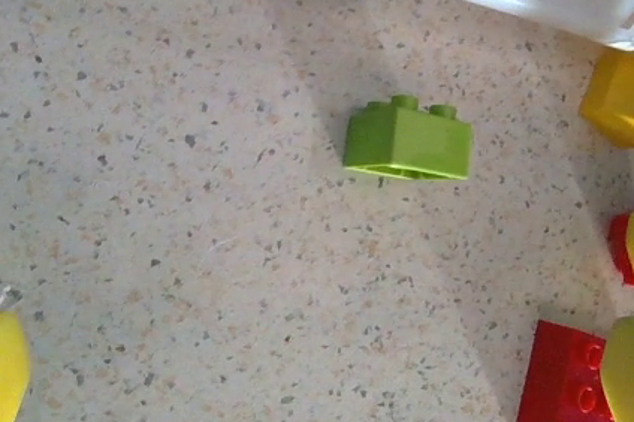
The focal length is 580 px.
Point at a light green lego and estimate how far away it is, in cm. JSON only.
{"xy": [410, 141], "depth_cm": 18.7}
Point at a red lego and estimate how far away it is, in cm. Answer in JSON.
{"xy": [567, 394], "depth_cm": 22.2}
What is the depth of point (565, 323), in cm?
25.0
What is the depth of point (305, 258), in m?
0.202
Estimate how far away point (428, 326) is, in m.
0.220
